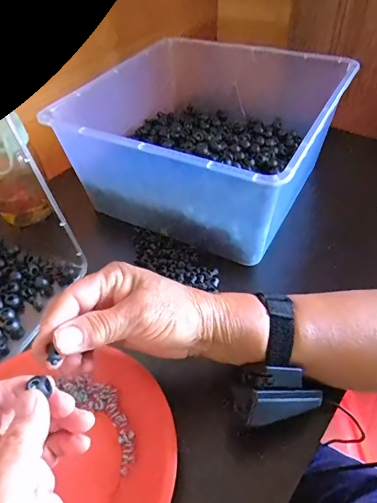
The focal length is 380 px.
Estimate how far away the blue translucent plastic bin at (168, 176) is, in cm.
50.6
